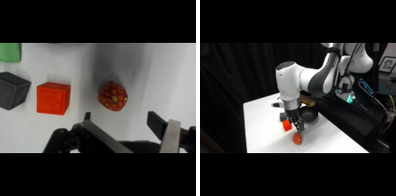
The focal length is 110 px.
The camera is separated from the red ball at pixel (113, 95) by 206 millimeters.
The depth at the dark grey cube at pixel (13, 90) is 206 millimeters.
The distance between the lens and the green block at pixel (10, 51) is 212 millimeters.
The estimated distance from the green block at pixel (10, 51) to the red ball at pixel (113, 95) is 224 millimeters.
The estimated depth of the red cube at pixel (53, 98) from the camera is 213 millimeters.
Judging by eye, the white table at pixel (166, 74) is 260 millimeters from the camera.
The camera sees the point at (143, 103) at a depth of 278 millimeters.
For the point at (154, 104) versus the point at (51, 66), closer to the camera is the point at (51, 66).
